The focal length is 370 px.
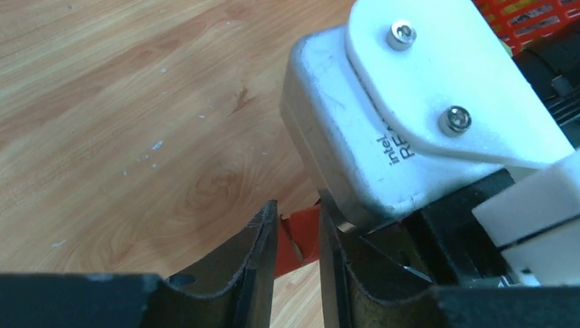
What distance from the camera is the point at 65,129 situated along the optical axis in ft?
0.71

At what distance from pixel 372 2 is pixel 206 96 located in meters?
0.17

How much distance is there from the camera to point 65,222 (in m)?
0.21

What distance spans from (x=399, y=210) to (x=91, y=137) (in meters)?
0.19

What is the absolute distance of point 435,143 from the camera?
0.10 meters

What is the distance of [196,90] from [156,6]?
66 mm

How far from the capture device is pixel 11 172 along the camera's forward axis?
0.20 m

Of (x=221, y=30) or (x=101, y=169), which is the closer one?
(x=101, y=169)

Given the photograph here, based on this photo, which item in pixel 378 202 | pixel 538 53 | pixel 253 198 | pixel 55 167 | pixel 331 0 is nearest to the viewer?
pixel 378 202

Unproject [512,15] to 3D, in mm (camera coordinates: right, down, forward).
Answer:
(239, -159, 382)

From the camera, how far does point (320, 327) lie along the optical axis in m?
0.28

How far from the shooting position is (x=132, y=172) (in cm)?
23.1

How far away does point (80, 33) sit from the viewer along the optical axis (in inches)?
9.11

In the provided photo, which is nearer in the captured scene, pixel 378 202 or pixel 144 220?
pixel 378 202

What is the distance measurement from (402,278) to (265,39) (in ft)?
0.87

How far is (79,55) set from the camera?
0.23 meters

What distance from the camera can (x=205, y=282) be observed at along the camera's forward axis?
7.2 centimetres

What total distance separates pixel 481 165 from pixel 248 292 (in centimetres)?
8.2

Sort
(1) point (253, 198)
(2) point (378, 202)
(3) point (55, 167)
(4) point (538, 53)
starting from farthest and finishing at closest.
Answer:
(1) point (253, 198), (3) point (55, 167), (4) point (538, 53), (2) point (378, 202)

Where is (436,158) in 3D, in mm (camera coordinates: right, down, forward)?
(44, -2, 108)

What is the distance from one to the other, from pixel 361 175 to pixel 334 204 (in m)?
0.02

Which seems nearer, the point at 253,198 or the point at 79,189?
the point at 79,189

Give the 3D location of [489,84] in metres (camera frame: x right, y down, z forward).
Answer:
(0.062, -0.025, 0.111)
